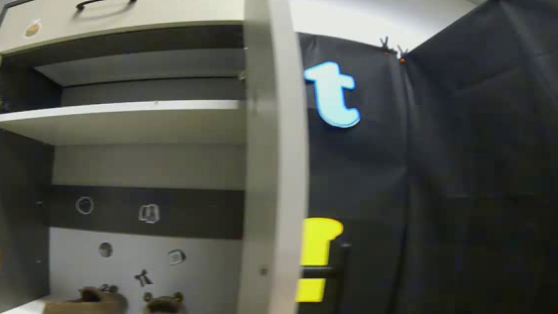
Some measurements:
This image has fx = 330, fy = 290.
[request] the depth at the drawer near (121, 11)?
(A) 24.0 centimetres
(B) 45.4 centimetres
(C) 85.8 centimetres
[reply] B
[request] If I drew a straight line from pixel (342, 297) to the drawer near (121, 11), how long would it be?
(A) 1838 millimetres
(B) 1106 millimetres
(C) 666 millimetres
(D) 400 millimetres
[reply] B
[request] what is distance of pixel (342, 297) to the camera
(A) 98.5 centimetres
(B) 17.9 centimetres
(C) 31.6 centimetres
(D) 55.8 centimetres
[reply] A
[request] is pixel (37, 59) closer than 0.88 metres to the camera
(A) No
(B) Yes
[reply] B
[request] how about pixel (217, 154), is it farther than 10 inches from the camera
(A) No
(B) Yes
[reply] B
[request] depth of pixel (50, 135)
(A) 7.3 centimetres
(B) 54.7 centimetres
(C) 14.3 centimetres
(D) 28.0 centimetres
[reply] B
